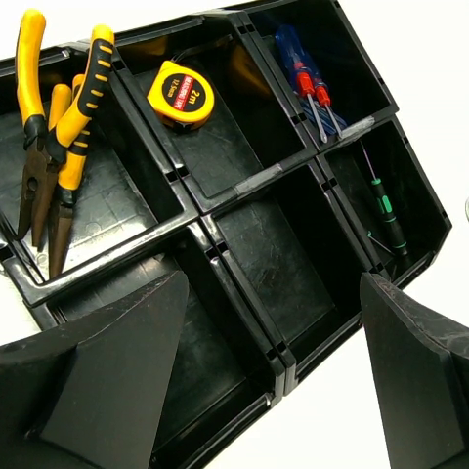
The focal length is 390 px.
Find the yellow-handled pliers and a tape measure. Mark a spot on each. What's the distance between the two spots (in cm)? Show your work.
Yellow-handled pliers: pixel (46, 147), depth ~ 26.4 cm
Tape measure: pixel (181, 95), depth ~ 34.9 cm
Difference across the image ~ 9.8 cm
Depth difference = 34.9 - 26.4 = 8.5 cm
Straight-line distance = sqrt(difference across the image**2 + depth difference**2) = sqrt(9.8**2 + 8.5**2) = 13.0 cm
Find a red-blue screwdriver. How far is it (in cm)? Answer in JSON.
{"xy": [296, 61], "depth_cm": 39.1}
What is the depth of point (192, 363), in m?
0.337
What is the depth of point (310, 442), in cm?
37.8
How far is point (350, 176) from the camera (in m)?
0.453
